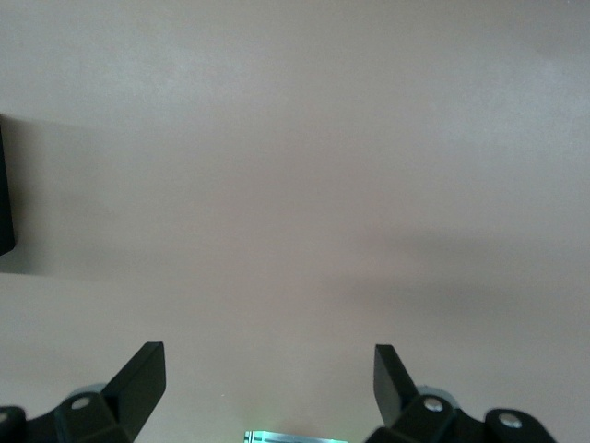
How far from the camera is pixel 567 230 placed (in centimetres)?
55.9

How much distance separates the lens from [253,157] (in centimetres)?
54.6

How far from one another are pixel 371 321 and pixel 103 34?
0.606 m

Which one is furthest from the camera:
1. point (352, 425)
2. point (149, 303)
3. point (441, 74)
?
point (352, 425)

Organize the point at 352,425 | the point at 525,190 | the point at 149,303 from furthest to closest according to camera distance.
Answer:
the point at 352,425
the point at 149,303
the point at 525,190

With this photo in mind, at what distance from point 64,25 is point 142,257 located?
1.177 feet

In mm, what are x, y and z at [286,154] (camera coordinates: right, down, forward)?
(-17, -104, 544)

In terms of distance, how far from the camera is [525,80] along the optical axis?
51.1cm

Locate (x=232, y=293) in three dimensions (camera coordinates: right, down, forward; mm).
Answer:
(-108, 117, 597)

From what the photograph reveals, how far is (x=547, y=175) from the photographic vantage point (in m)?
0.541

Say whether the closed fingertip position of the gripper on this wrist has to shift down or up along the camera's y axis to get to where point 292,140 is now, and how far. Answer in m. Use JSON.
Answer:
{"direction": "up", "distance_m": 0.184}

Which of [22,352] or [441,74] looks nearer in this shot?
[441,74]

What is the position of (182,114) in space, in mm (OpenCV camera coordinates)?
(-172, -162, 534)

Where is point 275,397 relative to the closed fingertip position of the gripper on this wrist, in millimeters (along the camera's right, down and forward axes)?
(-29, 255, 478)

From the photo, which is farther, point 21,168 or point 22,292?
point 22,292

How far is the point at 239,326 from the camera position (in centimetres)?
61.1

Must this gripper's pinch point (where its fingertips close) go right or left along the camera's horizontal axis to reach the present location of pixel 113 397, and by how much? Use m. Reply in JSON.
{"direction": "left", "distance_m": 0.048}

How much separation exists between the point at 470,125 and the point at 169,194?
472 millimetres

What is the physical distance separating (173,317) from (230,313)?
10.0 cm

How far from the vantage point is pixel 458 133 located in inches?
20.87

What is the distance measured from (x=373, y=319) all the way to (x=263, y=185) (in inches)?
11.47

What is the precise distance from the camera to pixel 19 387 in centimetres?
65.0

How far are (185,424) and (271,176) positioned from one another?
0.489 metres

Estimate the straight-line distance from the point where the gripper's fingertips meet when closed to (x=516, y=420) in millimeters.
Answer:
98

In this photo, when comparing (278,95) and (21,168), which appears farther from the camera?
(21,168)

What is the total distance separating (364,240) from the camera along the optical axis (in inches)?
22.50

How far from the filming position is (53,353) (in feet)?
2.075
